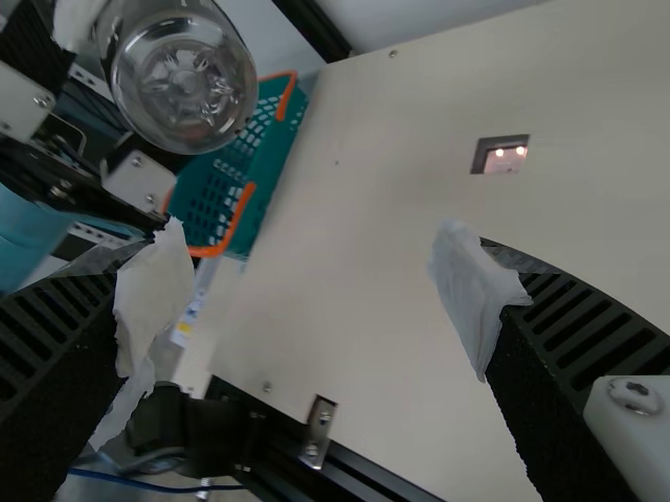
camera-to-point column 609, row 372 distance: 0.068 meters
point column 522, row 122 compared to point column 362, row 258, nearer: point column 522, row 122
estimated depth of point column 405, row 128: 0.597 meters
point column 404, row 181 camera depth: 0.562 meters
